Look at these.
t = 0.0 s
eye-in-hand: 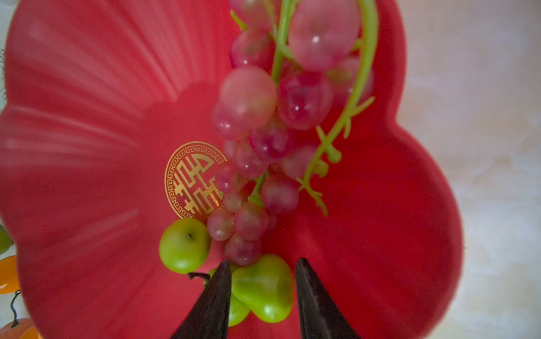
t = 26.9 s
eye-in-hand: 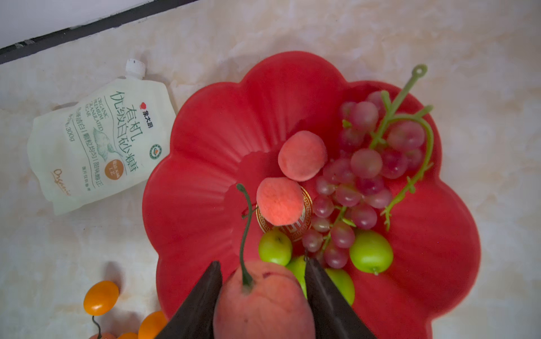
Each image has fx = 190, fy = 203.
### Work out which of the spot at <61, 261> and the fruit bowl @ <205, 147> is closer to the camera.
The fruit bowl @ <205, 147>

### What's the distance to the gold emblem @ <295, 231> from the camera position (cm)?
Approximately 19 centimetres

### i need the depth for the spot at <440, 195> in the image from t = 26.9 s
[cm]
Approximately 13 centimetres

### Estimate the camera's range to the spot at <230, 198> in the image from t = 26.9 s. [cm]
Approximately 21 centimetres

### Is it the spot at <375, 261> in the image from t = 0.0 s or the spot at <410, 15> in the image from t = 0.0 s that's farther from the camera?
The spot at <410, 15> in the image from t = 0.0 s

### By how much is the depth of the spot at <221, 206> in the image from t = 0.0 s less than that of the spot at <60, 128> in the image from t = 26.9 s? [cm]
11 centimetres

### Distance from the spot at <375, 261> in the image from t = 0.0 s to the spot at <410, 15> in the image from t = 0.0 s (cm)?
Approximately 12 centimetres

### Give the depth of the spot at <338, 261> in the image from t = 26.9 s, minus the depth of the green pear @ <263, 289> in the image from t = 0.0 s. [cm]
6 centimetres

